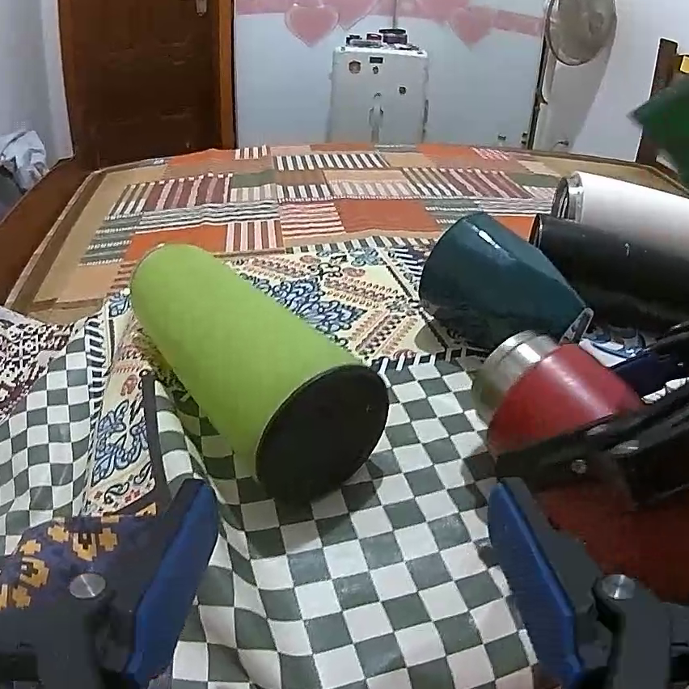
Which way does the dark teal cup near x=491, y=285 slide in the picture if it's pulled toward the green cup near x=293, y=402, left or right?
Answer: left
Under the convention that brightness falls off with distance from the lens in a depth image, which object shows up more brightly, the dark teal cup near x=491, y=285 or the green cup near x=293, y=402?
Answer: the green cup
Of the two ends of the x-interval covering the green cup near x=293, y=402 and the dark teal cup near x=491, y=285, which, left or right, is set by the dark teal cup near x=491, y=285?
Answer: right
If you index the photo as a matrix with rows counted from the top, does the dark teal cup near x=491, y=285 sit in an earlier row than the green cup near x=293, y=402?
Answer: yes
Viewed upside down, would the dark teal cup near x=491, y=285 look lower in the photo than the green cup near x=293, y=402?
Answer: yes
